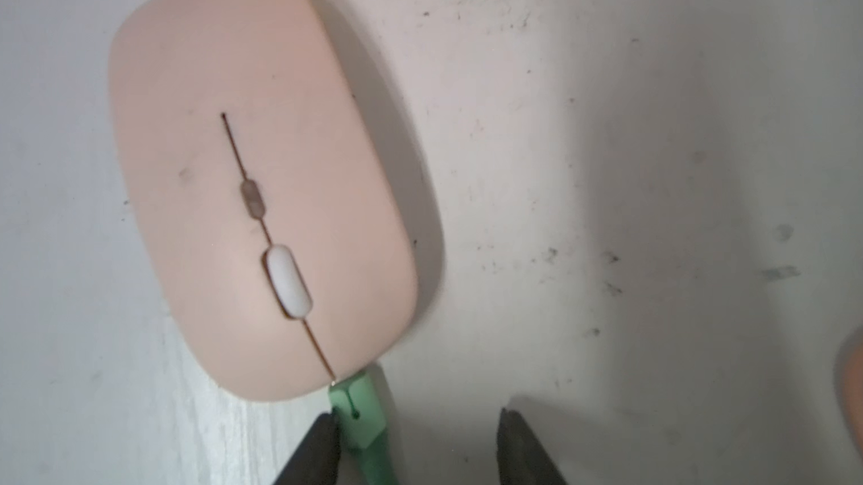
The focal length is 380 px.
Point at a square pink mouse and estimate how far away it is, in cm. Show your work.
Pixel: (264, 201)
Opposite edges: (139, 229), (369, 137)
Span in pixels = √((369 - 139)² + (229 - 137)²) = 248 px
Actual span ≈ 5.4 cm
Distance = focal length × actual span / span in pixels = 380 × 5.4 / 248 = 8.3 cm
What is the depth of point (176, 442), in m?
0.094
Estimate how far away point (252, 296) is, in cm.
8.1
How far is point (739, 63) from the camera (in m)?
0.106
